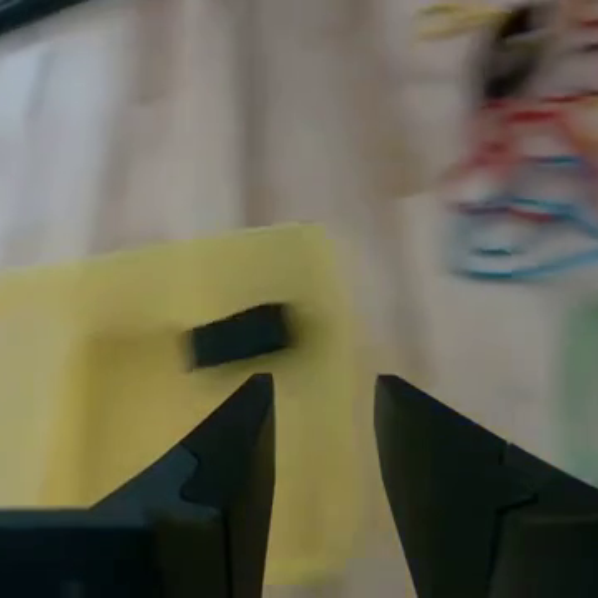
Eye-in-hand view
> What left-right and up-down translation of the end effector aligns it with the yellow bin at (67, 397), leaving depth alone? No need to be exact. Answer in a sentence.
Adjust 12cm to the left and 9cm down.
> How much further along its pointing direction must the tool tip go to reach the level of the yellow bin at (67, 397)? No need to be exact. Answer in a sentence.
That'd be 16cm.
